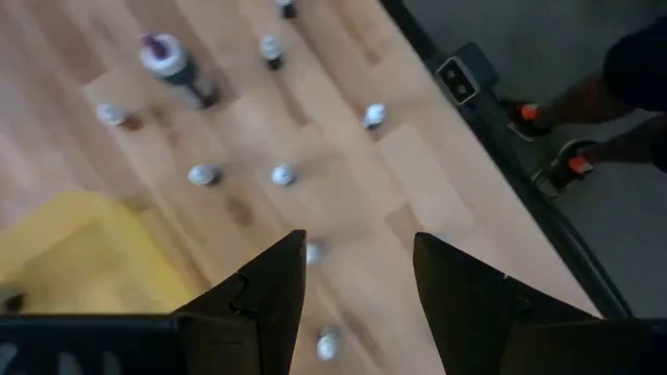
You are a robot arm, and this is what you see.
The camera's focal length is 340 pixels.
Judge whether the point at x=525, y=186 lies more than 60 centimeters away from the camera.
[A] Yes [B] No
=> [B] No
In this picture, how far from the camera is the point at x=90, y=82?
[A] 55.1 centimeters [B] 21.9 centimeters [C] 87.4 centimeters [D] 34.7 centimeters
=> [D] 34.7 centimeters
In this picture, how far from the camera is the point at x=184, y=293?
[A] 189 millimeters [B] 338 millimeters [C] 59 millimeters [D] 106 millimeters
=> [B] 338 millimeters
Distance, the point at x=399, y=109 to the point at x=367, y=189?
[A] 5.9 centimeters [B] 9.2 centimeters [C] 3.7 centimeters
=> [B] 9.2 centimeters
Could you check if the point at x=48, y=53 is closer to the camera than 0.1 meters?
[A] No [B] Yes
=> [A] No
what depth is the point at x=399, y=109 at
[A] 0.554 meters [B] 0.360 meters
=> [B] 0.360 meters
